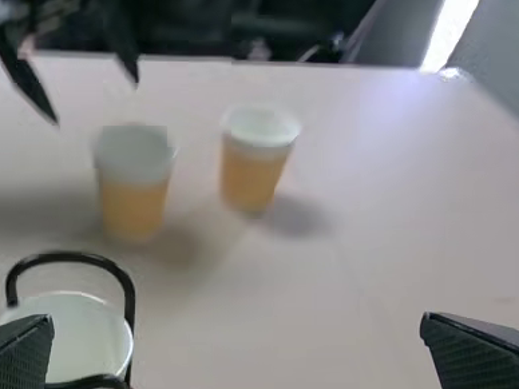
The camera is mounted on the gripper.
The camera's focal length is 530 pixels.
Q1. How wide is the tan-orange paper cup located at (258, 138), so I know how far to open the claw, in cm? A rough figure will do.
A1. 6 cm.

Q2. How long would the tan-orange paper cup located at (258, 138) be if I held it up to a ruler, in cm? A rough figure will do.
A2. 10 cm.

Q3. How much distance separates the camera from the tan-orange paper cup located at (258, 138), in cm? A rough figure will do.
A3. 47 cm.

